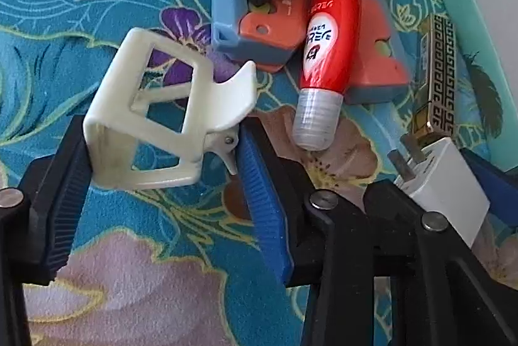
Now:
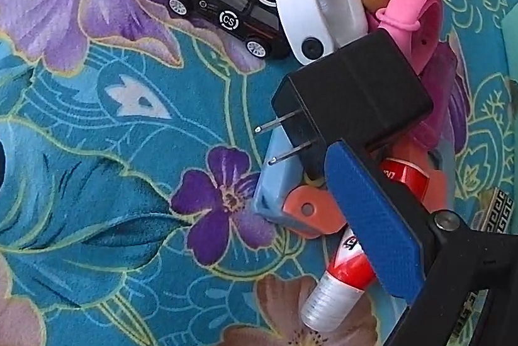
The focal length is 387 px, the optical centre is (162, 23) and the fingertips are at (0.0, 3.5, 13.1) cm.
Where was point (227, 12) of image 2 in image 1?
out of view
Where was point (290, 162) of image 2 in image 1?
out of view
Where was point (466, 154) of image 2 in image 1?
out of view
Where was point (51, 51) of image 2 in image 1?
out of view
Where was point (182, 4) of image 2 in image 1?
out of view
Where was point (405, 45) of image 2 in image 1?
out of view
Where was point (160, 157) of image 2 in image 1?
[119, 25]
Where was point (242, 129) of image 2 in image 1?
out of view
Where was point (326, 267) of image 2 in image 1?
[298, 90]
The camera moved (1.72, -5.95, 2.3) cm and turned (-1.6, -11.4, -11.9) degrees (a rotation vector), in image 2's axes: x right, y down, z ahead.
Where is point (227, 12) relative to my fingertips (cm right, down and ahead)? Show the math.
In image 1: out of view, so can't triangulate
Depth by eye ≈ 17.5 cm
Right of the camera = (x - centre x) · depth / focal length = (227 - 162) · 17.5 / 387 = 2.9 cm
Down from the camera = (y - centre y) · depth / focal length = (12 - 23) · 17.5 / 387 = -0.5 cm
From the fingertips = (right, down, depth) - fingertips = (2.9, -0.5, 17.5) - (0.0, 3.5, 13.1) = (2.9, -4.0, 4.4) cm
Would the fingertips close on that exact spot? no
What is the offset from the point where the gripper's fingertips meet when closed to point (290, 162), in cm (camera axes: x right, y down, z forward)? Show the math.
In image 1: out of view, so can't triangulate
Depth by eye ≈ 13.6 cm
Right of the camera ≈ 4.9 cm
Down from the camera ≈ 5.3 cm
From the fingertips = (right, down, depth) - fingertips = (4.9, 5.3, 13.6) - (0.0, 3.5, 13.1) = (4.9, 1.8, 0.5) cm
Would the fingertips close on that exact spot? no
